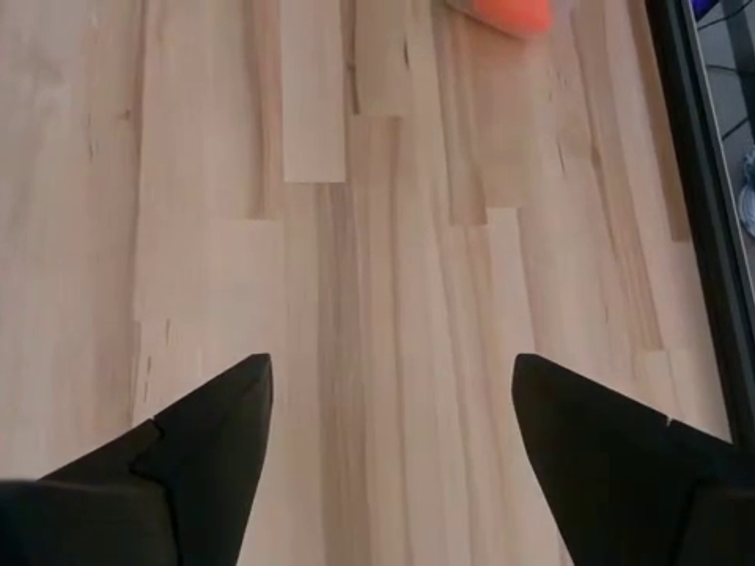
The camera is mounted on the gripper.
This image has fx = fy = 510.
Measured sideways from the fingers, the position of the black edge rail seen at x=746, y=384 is 246 millimeters to the right.
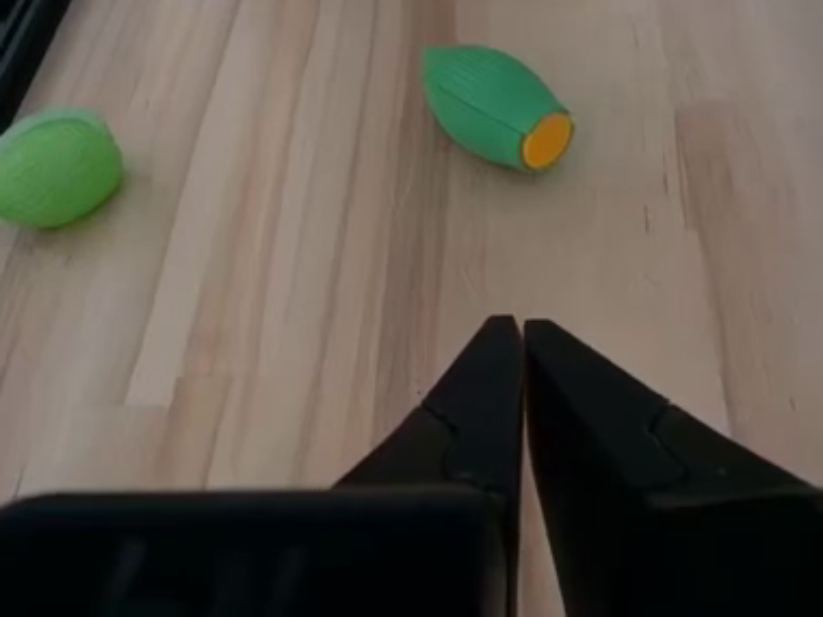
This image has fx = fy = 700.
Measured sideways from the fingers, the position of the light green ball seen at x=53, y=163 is 215 millimeters to the left.
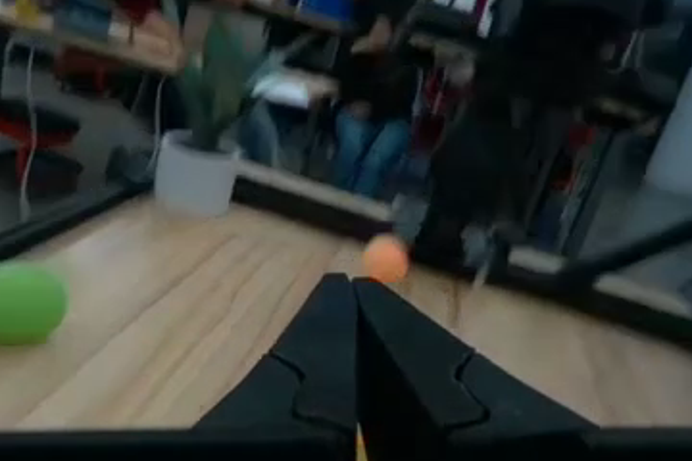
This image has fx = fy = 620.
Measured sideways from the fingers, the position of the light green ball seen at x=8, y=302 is 206 millimeters to the left.
